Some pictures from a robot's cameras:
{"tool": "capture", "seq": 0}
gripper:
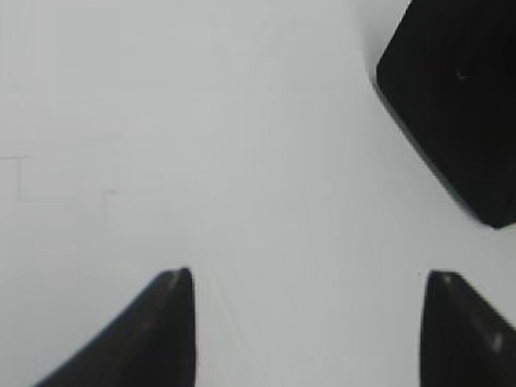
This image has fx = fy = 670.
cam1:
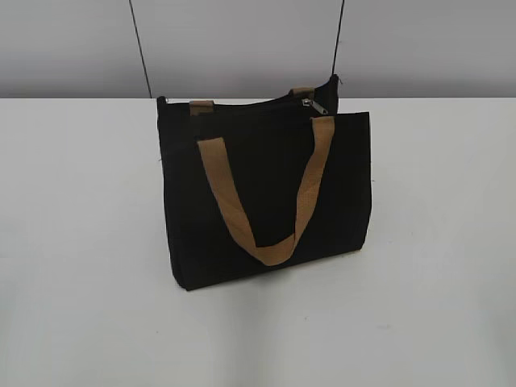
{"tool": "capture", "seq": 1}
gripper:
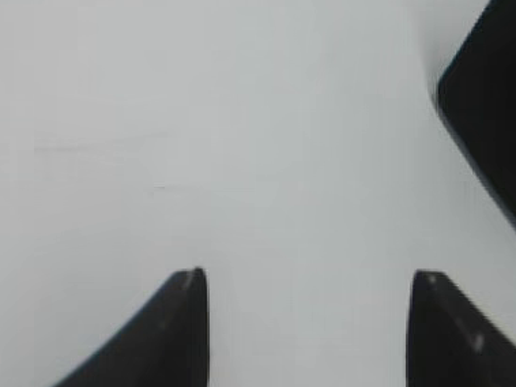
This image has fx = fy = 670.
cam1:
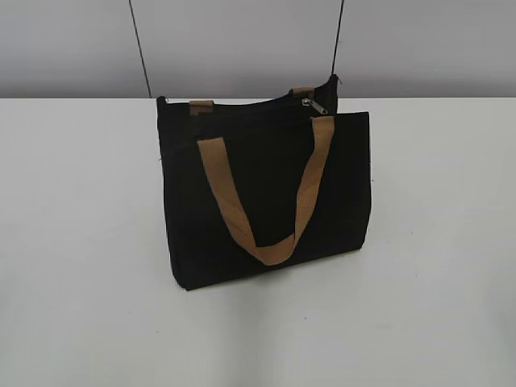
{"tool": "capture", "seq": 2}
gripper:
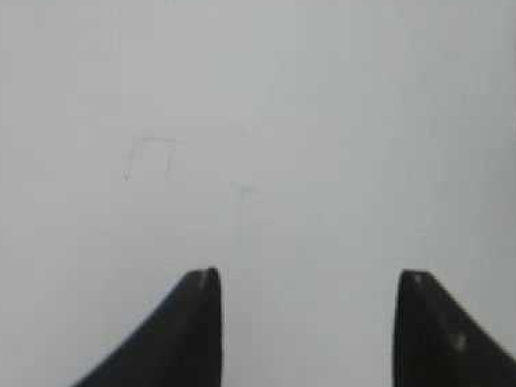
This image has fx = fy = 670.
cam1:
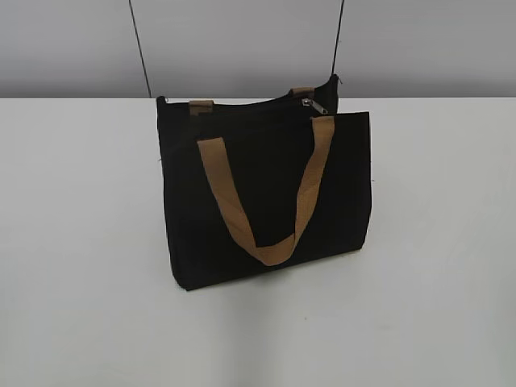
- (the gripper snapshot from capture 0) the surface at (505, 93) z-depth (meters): 0.382
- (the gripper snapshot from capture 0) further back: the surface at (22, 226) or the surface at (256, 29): surface at (256, 29)
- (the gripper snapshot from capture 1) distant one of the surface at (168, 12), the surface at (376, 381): surface at (168, 12)
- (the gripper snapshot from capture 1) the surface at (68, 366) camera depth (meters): 0.371
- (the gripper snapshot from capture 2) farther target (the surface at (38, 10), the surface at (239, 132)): surface at (38, 10)
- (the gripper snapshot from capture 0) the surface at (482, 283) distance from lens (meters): 0.415
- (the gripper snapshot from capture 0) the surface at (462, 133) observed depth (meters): 0.430
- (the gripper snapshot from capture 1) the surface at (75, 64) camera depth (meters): 0.517
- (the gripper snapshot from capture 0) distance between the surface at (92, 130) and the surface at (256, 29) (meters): 0.170
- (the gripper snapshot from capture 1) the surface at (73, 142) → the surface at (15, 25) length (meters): 0.141
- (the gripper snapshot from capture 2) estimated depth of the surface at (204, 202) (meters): 0.446
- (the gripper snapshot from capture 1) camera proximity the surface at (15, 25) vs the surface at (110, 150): surface at (110, 150)
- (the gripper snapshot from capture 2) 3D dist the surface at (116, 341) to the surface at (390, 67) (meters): 0.306
